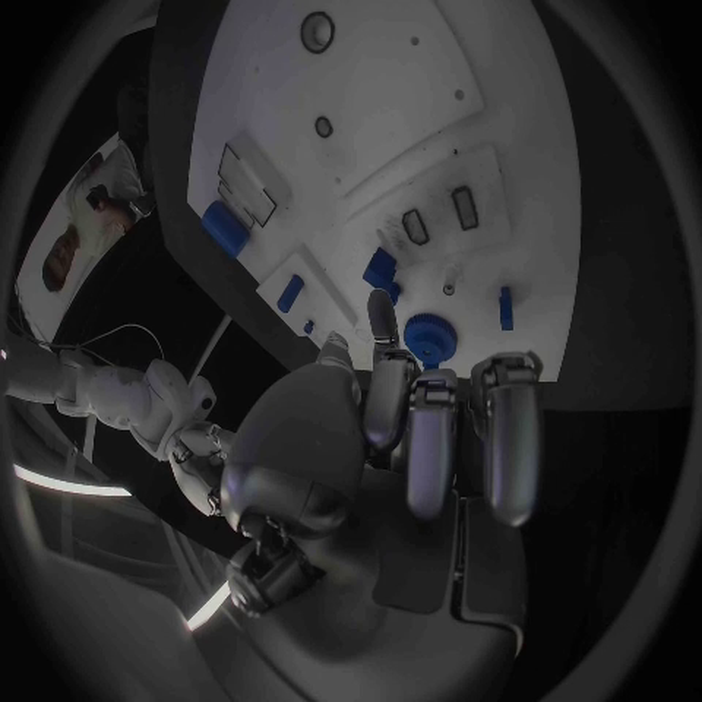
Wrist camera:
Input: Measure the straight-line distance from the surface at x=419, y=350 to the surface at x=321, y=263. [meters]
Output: ~0.132 m.
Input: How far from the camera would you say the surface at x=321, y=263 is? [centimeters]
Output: ~21.2 cm.
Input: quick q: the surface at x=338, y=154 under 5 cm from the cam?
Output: No.
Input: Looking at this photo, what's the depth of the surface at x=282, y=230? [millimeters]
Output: ~198 mm.
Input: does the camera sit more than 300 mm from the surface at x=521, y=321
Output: No.
